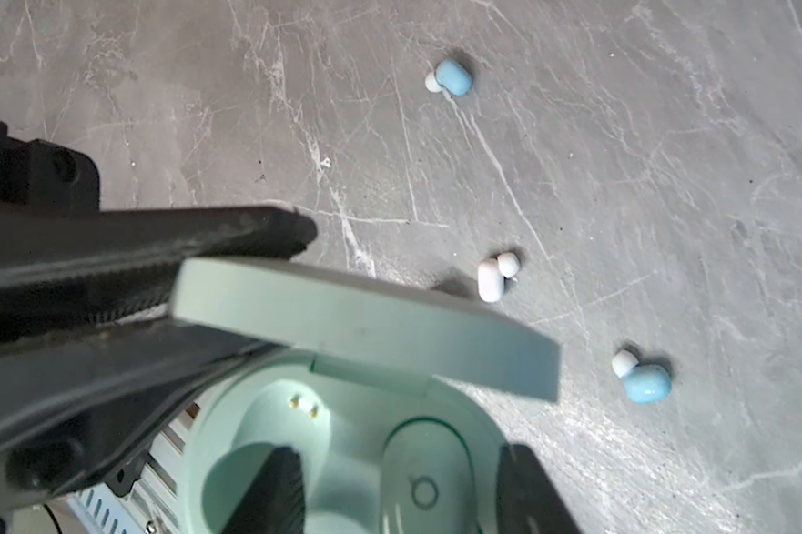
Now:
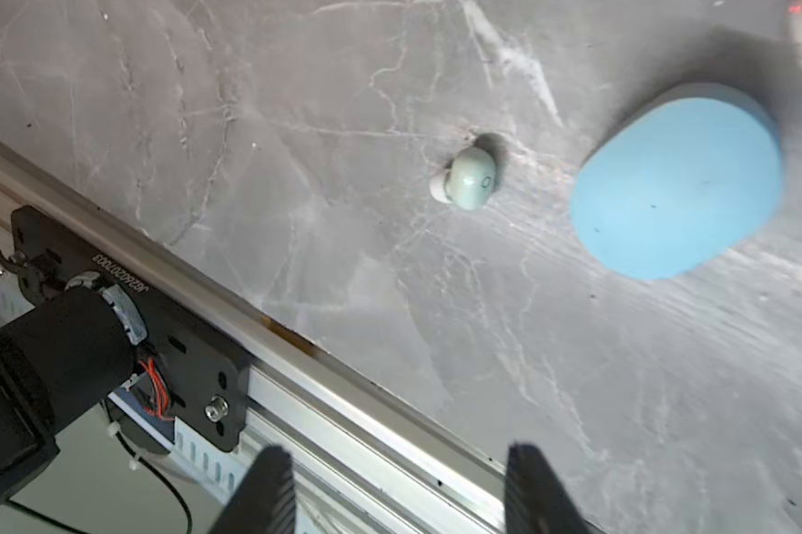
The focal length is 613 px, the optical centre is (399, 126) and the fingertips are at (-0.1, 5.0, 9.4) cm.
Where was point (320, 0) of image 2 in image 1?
[268, 195]
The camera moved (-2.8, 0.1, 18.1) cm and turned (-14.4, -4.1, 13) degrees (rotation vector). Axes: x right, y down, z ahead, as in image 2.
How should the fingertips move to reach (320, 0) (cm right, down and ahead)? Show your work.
Same point in image 1: (268, 195)
Lens distortion: small, but non-square pixels can throw off triangulation
Estimated depth ≈ 24.0 cm
Right of the camera ≈ -3.1 cm
Down from the camera ≈ -4.6 cm
From the fingertips = (right, down, depth) − fingertips = (-3.1, -4.6, 24.0) − (-0.1, 5.0, 9.4) = (-3.0, -9.6, 14.6) cm
Between the fingers? no
